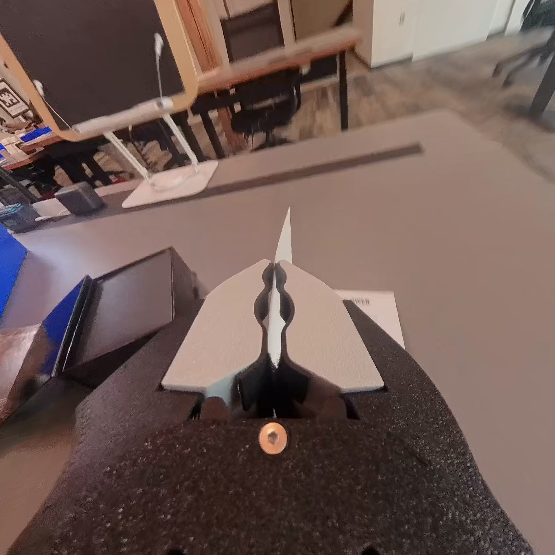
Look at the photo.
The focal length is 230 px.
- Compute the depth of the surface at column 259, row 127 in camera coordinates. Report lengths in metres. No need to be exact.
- 1.56 m
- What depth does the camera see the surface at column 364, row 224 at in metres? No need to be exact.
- 0.32 m
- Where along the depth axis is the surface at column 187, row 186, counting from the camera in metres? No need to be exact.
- 0.55 m
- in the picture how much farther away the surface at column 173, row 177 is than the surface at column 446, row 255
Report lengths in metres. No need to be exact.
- 0.34 m
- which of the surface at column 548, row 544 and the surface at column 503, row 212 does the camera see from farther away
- the surface at column 503, row 212
